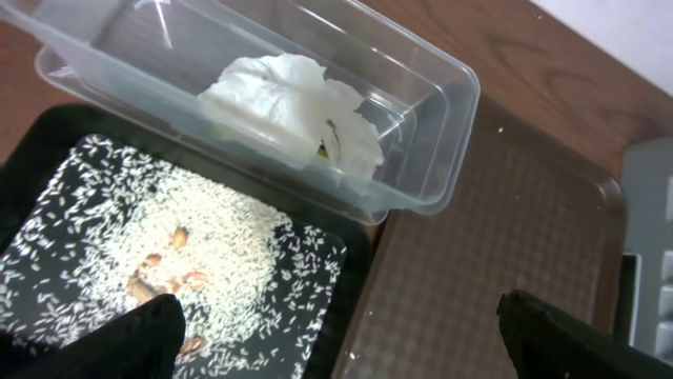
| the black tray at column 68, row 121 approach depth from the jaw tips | 19.0 cm. |
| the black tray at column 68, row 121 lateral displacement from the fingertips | 21.2 cm to the left. |
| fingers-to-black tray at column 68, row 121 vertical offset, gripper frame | 0.4 cm up. |
